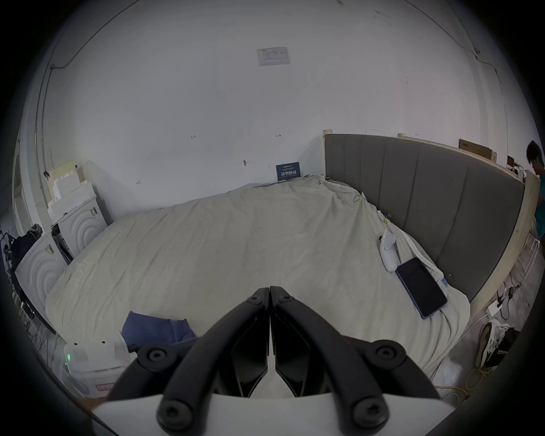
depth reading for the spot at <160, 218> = 36 inches
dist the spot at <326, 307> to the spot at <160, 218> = 42 inches
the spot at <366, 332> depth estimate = 9 inches
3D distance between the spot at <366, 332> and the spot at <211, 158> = 50 inches
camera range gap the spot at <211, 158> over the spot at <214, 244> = 21 inches
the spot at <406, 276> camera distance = 12 inches
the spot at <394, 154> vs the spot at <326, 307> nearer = the spot at <326, 307>
